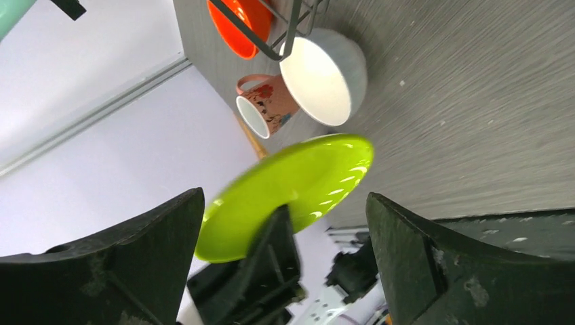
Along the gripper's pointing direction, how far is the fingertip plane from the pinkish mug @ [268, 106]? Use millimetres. About 263 mm along the axis.
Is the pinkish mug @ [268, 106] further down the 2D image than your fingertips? No.
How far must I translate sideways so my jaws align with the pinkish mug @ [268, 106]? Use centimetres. Approximately 2.8 cm left.
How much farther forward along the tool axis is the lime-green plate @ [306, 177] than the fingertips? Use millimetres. It's 51 mm.
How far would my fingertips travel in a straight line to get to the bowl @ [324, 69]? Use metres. approx 0.211 m
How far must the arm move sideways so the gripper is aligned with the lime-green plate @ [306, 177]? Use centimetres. My estimate is 1.6 cm right.
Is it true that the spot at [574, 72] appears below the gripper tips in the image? No.
